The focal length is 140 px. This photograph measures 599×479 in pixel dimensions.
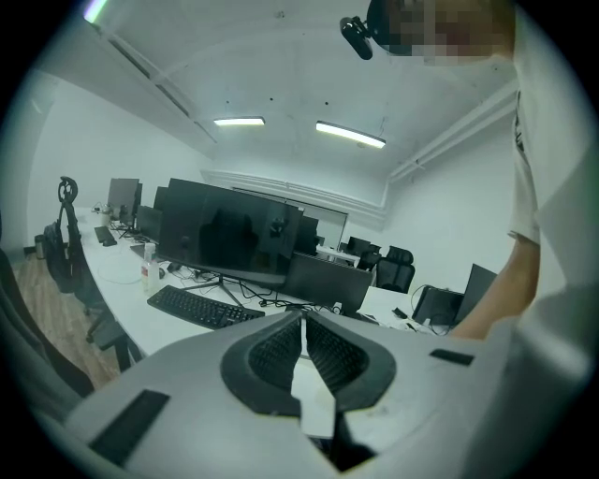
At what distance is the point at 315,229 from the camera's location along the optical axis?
894 mm

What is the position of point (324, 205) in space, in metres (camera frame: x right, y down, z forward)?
(0.643, -0.920, 3.717)

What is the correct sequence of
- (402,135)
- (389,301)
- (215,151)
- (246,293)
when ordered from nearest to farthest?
(246,293), (389,301), (402,135), (215,151)

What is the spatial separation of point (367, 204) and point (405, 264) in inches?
77.95

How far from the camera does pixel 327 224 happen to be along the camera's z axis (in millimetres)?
3812

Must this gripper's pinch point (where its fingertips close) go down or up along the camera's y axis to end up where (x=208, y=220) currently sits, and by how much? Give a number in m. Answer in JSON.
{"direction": "up", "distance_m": 0.133}

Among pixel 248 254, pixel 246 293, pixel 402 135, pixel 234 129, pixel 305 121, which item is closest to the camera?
pixel 248 254

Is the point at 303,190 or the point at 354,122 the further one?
the point at 303,190

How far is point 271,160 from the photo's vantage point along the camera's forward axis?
11.696 ft

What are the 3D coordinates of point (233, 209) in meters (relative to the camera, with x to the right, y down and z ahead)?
(-0.274, -0.124, 0.539)

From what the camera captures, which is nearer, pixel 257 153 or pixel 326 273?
pixel 326 273

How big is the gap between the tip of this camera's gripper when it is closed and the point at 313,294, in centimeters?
64.4

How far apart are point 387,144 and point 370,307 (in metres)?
3.223

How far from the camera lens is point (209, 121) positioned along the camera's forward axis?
2.769m

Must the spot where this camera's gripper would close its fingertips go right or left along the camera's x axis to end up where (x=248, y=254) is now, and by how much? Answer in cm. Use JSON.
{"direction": "left", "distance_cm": 22.8}

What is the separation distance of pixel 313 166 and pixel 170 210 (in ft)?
11.700

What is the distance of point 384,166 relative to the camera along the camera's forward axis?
3.129 meters

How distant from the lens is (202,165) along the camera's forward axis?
3.451 m

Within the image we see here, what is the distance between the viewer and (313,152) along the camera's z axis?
3375 millimetres

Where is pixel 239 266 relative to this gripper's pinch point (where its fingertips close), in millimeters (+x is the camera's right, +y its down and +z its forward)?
(-272, 63, 465)

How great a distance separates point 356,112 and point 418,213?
2211mm

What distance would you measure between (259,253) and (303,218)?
409 mm

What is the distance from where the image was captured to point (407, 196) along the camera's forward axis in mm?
2653

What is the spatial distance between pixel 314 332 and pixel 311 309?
0.638m

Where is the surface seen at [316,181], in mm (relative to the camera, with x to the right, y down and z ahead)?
(423, -1515, 3485)

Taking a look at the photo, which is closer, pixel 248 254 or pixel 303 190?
pixel 248 254

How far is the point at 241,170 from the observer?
12.197 feet
